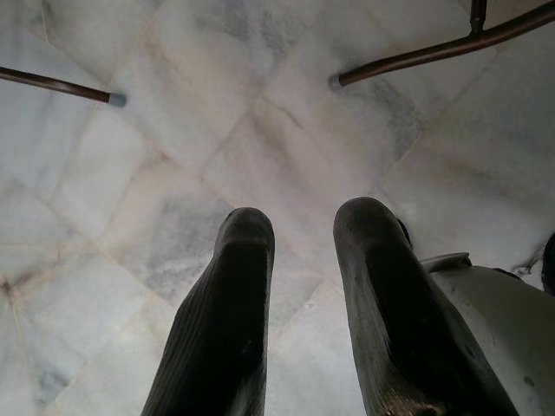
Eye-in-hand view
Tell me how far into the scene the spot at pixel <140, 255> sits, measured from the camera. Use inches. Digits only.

29.7

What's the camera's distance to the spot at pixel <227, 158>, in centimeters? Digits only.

71.0

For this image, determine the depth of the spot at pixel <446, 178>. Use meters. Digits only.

0.638

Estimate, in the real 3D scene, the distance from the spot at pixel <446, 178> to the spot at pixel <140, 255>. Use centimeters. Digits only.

62.6

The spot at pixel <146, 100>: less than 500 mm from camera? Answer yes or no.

No

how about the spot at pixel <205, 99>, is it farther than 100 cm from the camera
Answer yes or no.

No

